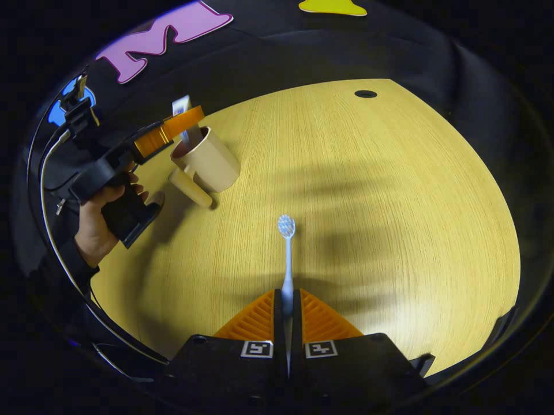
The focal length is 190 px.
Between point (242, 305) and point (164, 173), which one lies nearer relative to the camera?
point (242, 305)

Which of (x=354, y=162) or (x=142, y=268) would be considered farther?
(x=142, y=268)

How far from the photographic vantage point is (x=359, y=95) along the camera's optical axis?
12.98 inches

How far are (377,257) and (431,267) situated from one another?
71 mm

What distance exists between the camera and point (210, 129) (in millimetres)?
245

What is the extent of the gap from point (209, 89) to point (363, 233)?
0.56 m

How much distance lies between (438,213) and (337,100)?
344 millimetres

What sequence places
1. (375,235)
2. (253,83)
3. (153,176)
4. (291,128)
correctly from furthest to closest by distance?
(153,176)
(253,83)
(291,128)
(375,235)

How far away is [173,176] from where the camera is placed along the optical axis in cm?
21.3

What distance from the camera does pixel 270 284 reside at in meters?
0.20

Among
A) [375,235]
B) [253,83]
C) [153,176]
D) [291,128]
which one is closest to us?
[375,235]

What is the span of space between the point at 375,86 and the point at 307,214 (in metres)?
0.45

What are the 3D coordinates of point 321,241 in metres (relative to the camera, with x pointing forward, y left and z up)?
(0.208, -0.051, -0.045)

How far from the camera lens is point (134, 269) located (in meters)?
0.31

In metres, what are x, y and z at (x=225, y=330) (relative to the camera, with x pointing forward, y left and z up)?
(0.078, 0.029, -0.076)

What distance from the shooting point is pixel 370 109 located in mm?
296

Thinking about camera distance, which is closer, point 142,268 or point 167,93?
point 142,268

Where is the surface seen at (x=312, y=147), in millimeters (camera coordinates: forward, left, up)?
(289, -58, 112)

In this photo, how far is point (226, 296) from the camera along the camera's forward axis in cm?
21.2

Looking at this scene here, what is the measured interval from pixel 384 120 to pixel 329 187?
0.20 meters

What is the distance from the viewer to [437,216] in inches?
6.50

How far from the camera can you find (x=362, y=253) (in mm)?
184

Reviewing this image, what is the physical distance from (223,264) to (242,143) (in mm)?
274
